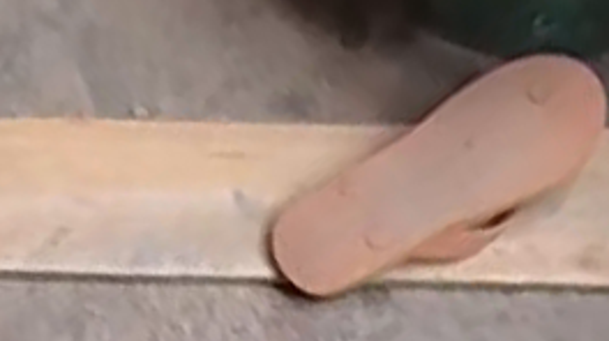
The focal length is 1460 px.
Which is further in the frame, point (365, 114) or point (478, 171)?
point (365, 114)

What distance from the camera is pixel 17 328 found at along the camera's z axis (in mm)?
903

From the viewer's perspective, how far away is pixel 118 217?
3.082 ft

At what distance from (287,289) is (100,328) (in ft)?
0.39

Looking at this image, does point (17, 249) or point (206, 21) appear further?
point (206, 21)

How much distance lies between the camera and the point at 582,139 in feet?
2.95

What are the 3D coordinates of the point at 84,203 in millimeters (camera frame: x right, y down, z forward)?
(-143, 22, 950)

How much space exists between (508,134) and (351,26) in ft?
0.58

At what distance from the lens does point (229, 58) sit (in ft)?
3.40

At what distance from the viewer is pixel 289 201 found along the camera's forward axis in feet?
3.04

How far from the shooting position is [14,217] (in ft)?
3.12

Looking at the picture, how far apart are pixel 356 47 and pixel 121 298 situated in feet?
0.83

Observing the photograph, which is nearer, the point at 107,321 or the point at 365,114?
the point at 107,321

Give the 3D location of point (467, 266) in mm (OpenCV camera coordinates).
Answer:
(100, 59, 896)

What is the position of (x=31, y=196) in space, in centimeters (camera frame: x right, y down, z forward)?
(-17.9, 1.7, 95.8)

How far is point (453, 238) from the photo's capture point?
2.944 ft

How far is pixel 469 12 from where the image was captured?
0.98 metres

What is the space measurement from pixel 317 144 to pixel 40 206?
0.608 ft

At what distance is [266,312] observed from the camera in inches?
35.29

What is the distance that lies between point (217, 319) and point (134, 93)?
0.21 meters

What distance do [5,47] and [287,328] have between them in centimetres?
33.0
